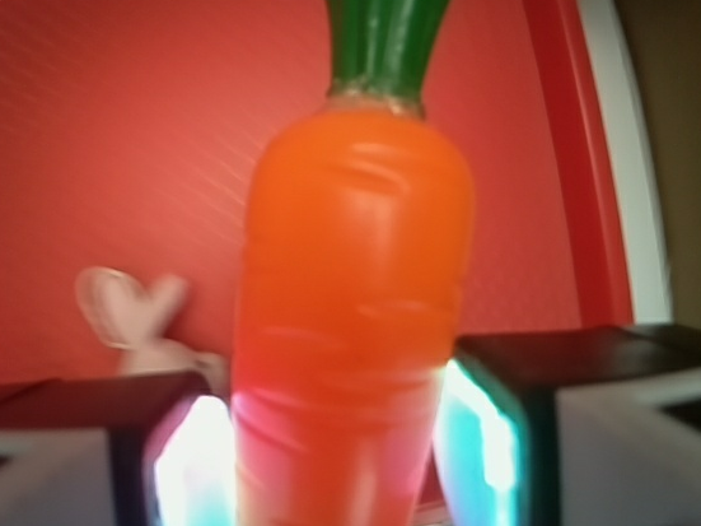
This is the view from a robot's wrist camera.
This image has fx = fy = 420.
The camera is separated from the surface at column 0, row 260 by 16.8 cm.
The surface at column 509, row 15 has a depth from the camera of 19.4 cm.
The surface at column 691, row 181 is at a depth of 19.5 cm.
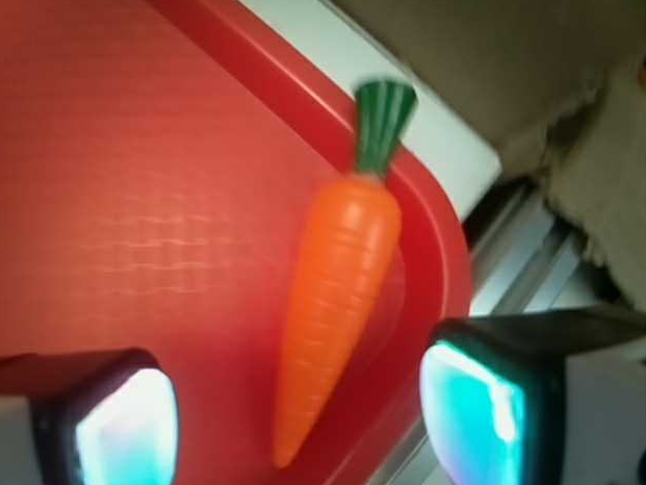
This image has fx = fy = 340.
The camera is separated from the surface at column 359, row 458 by 10.7 cm.
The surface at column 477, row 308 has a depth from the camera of 12.6 cm.
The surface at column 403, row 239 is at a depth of 13.0 cm.
